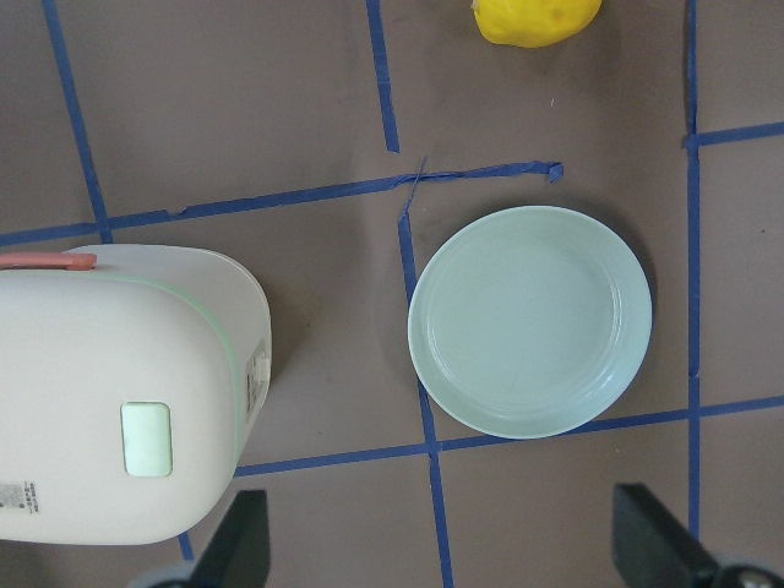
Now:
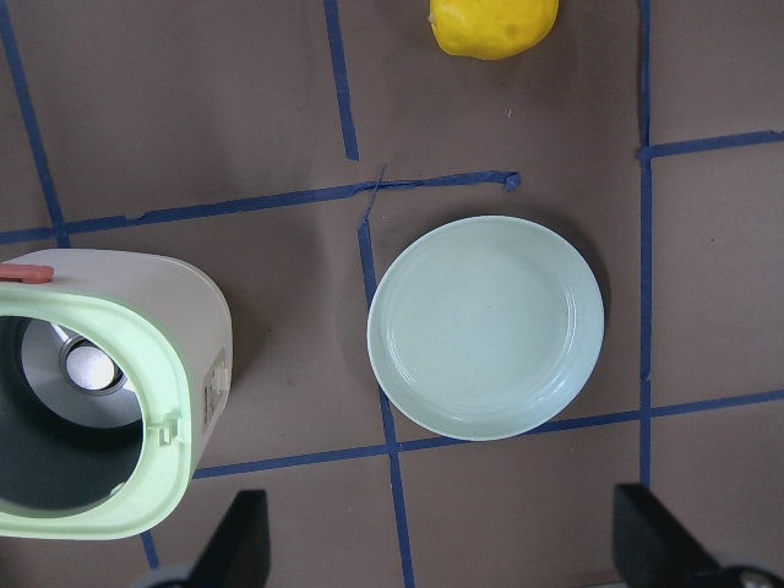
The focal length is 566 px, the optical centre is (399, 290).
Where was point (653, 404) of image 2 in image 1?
[702, 403]
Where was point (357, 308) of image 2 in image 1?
[397, 302]
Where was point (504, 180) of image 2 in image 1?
[547, 171]
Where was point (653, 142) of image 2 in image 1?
[700, 130]
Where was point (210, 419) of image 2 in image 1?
[252, 410]
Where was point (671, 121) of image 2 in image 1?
[719, 109]
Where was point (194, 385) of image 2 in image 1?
[239, 372]
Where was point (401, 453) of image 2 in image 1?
[441, 452]
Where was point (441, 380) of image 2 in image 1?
[482, 376]
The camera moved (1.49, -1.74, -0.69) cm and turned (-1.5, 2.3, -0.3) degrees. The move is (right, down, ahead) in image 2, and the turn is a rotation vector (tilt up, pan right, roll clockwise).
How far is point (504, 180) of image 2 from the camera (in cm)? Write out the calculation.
In image 1: (547, 171)
Lens distortion: small
With the camera's turn undone = (547, 171) rotated by (1.5, -2.3, 0.3) degrees = (524, 157)
Disparity in y = 157 - 180 = -23 px
Pixels from centre = 157 - 290 = -133 px
Depth = (focal length · move down - pixels from centre · move ahead) / disparity = (566 · (-1.74) - (-133) · (-0.69)) / (-23) = (-984.84 - 91.77) / (-23) = -1076.61 / (-23) = 46.8 cm
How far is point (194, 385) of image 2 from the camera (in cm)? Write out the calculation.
In image 1: (239, 372)
Lens distortion: small
With the camera's turn undone = (239, 372) rotated by (1.5, -2.3, 0.3) degrees = (214, 357)
Disparity in y = 357 - 385 = -28 px
Pixels from centre = 357 - 290 = 67 px
Depth = (focal length · move down - pixels from centre · move ahead) / disparity = (566 · (-1.74) - 67 · (-0.69)) / (-28) = (-984.84 - (-46.23)) / (-28) = -938.61 / (-28) = 33.5 cm
